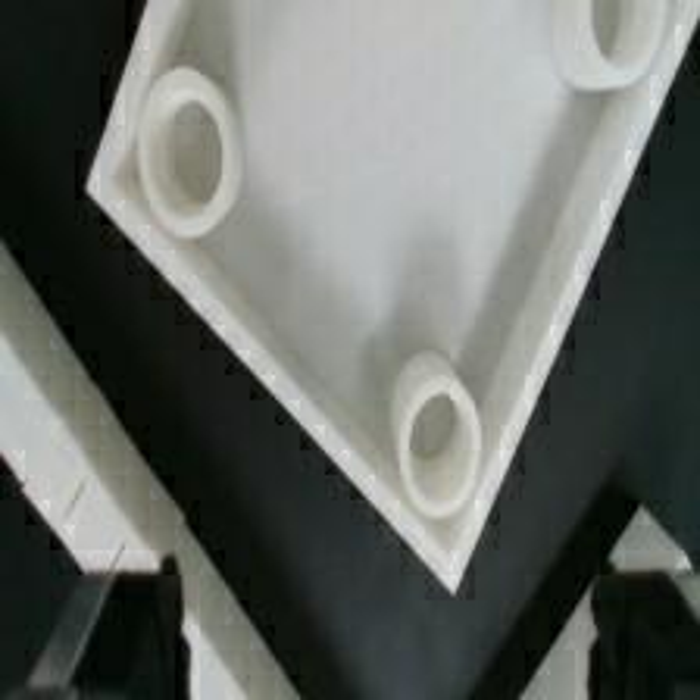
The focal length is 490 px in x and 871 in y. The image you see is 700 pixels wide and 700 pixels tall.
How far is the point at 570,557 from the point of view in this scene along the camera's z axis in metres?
0.234

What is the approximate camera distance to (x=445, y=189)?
208 millimetres

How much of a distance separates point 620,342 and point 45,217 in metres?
0.247

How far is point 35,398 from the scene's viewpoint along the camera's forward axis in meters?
0.180

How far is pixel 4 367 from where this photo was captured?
0.178 m

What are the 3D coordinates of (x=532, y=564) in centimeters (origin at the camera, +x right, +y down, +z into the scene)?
(8.4, 5.8, 23.3)

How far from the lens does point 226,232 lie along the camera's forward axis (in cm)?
20.3

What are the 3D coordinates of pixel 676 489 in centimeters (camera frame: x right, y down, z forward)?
(15.2, 3.9, 23.5)

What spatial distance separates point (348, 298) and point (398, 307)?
0.86 inches

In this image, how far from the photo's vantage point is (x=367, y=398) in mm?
215

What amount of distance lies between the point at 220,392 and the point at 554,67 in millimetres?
160

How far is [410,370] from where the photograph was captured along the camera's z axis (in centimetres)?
20.7

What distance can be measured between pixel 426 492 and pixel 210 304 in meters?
0.093

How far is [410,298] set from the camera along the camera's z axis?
0.212 meters

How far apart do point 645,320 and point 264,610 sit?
0.188 m

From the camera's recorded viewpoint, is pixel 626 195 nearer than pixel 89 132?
No

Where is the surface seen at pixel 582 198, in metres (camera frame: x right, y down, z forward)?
(0.093, -0.033, 0.202)

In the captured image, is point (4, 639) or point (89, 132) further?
point (4, 639)

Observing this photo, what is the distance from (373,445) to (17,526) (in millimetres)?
153

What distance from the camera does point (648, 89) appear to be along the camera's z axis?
0.185 meters
